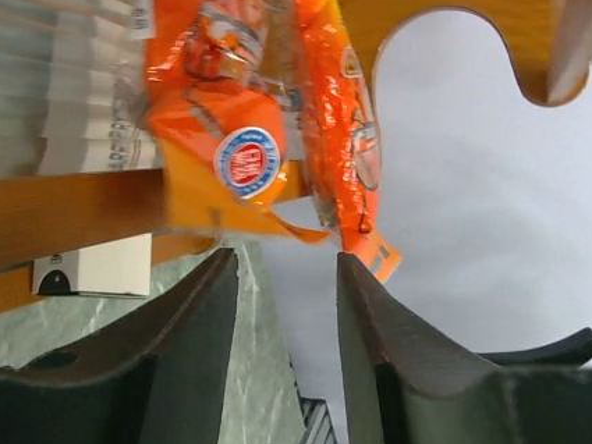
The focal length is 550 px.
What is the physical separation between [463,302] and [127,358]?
1.866 feet

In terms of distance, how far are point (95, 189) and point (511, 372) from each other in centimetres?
13.6

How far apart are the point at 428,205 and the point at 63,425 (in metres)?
0.541

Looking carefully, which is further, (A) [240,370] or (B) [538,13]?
(A) [240,370]

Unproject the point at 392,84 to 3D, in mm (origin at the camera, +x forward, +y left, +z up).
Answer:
(526, -94, 135)

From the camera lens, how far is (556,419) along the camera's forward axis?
3.1 cm

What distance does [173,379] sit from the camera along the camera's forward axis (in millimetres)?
87

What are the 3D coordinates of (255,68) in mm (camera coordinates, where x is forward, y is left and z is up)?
(184, 14, 52)

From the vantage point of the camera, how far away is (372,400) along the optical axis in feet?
0.248

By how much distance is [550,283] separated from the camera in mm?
559

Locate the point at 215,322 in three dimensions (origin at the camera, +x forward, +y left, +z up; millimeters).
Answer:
(124, 18, -22)

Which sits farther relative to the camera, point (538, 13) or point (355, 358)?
point (538, 13)

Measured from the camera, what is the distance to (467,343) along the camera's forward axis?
621 mm

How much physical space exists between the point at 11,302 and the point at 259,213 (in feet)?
0.541

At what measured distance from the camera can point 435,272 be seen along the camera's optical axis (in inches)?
23.45

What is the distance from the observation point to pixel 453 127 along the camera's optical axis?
0.524m

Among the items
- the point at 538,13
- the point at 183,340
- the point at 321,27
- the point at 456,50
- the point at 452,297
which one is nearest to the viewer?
the point at 183,340

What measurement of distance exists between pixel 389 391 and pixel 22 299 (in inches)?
10.57

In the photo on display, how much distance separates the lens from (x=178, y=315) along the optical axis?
0.318ft

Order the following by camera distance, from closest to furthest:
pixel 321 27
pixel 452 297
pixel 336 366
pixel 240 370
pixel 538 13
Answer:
pixel 321 27, pixel 538 13, pixel 240 370, pixel 452 297, pixel 336 366

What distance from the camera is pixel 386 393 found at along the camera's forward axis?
0.207ft

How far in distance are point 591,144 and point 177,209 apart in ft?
1.484

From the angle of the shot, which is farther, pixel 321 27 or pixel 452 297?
pixel 452 297
